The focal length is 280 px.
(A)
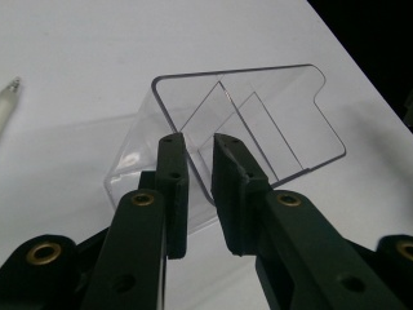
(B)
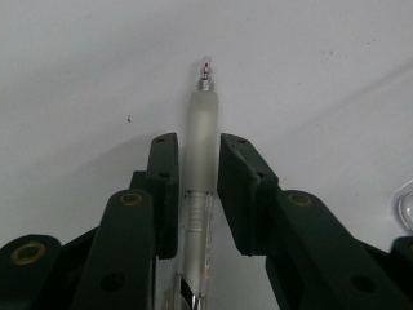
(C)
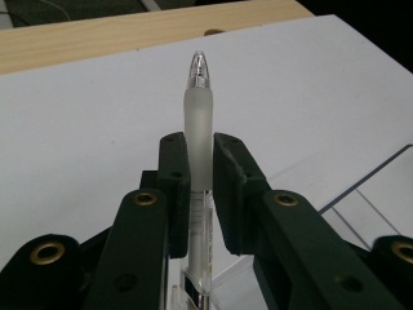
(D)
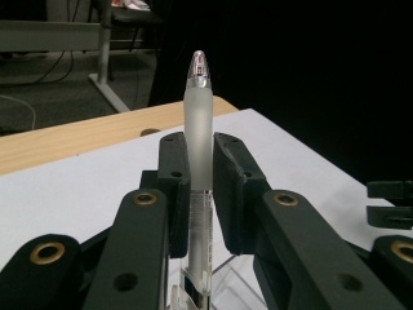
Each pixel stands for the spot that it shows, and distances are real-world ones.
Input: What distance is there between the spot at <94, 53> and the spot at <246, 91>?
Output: 149 cm
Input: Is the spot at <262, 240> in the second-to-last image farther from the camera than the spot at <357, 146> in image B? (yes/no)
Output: no
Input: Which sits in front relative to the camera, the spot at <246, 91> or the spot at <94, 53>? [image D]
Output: the spot at <246, 91>
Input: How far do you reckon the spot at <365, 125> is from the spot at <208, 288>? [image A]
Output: 34 cm
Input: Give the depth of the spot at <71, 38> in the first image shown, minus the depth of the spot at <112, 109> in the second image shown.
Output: 11 cm
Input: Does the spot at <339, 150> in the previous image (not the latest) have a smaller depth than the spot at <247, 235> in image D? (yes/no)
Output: no
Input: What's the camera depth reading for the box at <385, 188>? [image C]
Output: 30 cm
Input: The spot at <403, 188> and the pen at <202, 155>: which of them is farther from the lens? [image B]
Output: the spot at <403, 188>
